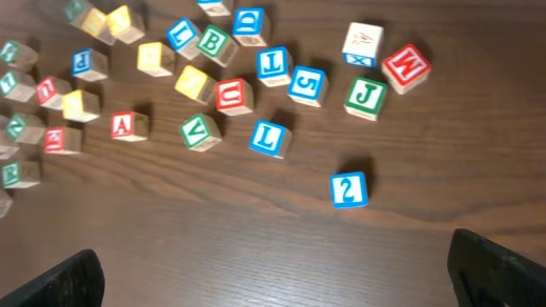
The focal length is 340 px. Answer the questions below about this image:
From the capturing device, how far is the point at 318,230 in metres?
0.340

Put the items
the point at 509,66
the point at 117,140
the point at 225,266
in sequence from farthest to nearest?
1. the point at 117,140
2. the point at 225,266
3. the point at 509,66

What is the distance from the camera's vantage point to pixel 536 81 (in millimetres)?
299

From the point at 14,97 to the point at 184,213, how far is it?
1.008 ft

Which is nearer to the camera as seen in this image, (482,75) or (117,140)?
(482,75)

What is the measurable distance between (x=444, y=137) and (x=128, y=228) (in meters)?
0.356

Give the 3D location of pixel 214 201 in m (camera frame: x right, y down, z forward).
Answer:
(-0.065, 0.052, 0.375)

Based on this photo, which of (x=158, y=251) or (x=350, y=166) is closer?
(x=350, y=166)

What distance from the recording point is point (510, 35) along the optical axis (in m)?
0.308

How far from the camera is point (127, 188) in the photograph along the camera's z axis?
410mm

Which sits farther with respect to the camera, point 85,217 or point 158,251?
point 85,217

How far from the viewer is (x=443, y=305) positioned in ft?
0.992

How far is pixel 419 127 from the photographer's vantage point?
1.058ft

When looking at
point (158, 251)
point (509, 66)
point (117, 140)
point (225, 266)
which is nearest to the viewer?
point (509, 66)

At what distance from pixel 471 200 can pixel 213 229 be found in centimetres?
25.3

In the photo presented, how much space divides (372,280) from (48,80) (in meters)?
0.451

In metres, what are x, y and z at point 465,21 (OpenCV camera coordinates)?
(0.181, -0.124, 0.320)

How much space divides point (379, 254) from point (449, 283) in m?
0.062

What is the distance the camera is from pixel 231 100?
348mm

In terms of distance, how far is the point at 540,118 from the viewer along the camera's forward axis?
29.5cm

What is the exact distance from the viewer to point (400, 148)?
32.6 centimetres

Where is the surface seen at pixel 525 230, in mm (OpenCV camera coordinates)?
(211, 65, 290)

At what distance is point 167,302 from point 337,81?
30.3 centimetres
